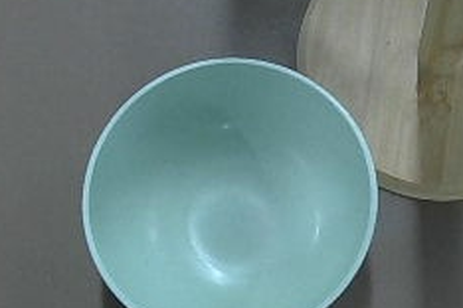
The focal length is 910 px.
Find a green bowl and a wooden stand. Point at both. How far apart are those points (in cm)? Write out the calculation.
Green bowl: at (232, 192), depth ≈ 47.0 cm
Wooden stand: at (456, 56), depth ≈ 44.9 cm
Gap in the image plane ≈ 13.0 cm
Depth gap = 47.0 − 44.9 = 2.1 cm
Total distance = √(gap in the image plane² + depth gap²) = √(13.0² + 2.1²) = 13.2 cm
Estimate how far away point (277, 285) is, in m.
0.454
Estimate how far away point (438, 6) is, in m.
0.403
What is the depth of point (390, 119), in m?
0.474
